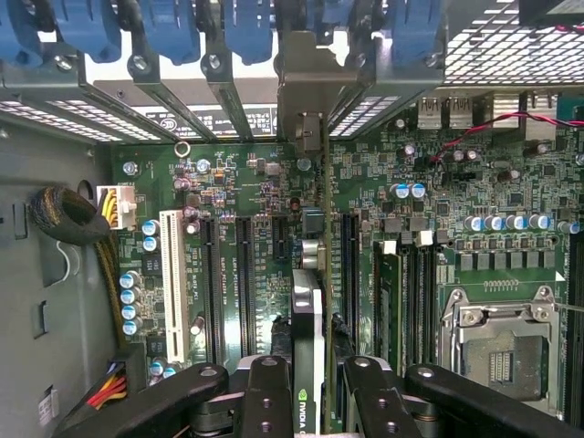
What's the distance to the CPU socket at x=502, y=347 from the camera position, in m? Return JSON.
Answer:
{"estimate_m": 0.22}
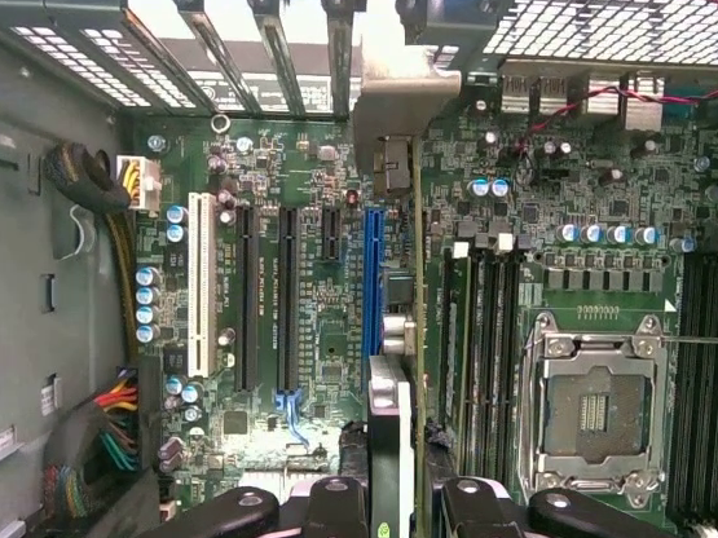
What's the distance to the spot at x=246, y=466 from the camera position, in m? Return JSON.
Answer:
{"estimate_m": 0.25}
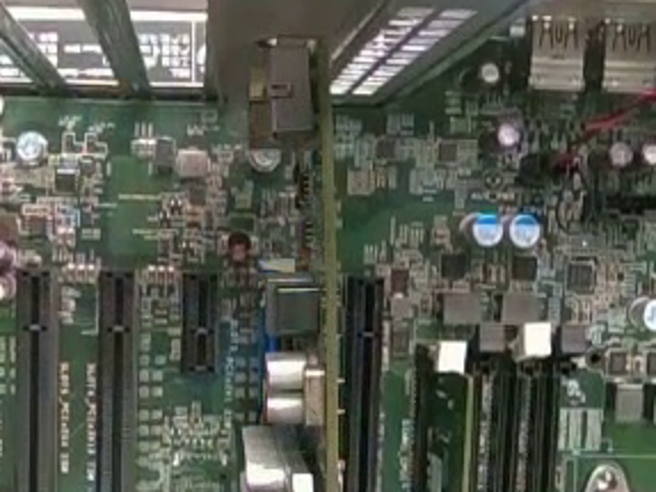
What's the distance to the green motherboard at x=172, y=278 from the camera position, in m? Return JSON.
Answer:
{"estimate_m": 0.23}
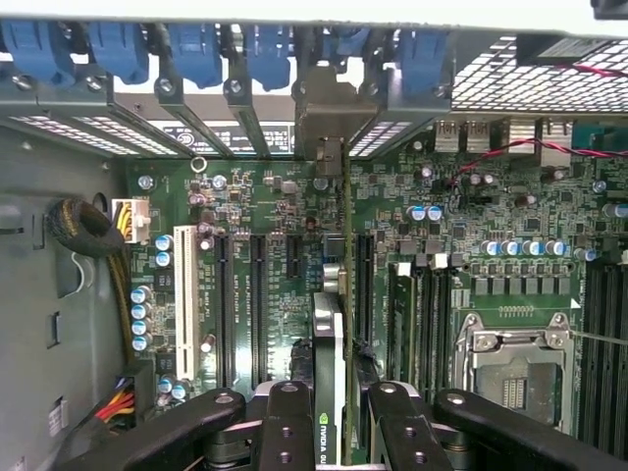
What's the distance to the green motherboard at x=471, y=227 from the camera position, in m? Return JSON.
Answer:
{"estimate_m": 0.23}
